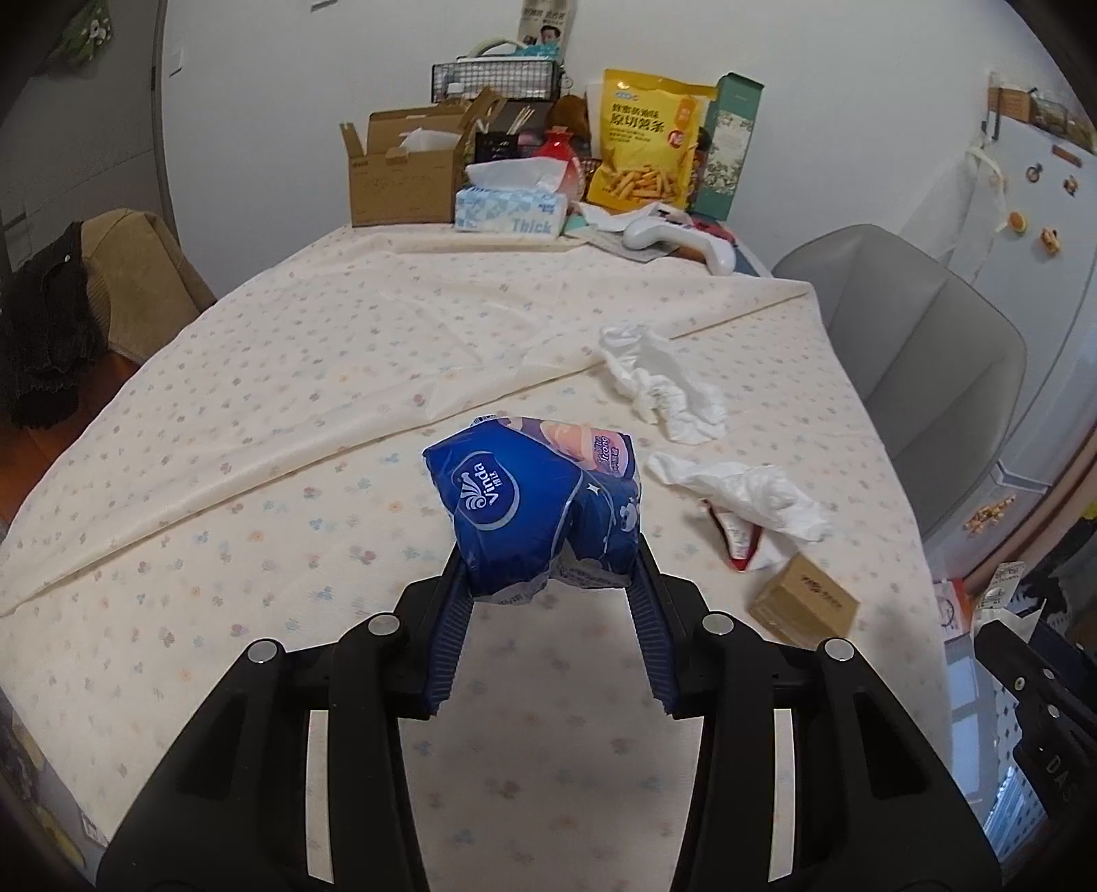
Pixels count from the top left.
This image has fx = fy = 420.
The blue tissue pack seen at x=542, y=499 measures 0.054 m across.
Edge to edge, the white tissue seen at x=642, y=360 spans 0.043 m.
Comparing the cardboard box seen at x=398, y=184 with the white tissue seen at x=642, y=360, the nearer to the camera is the white tissue.
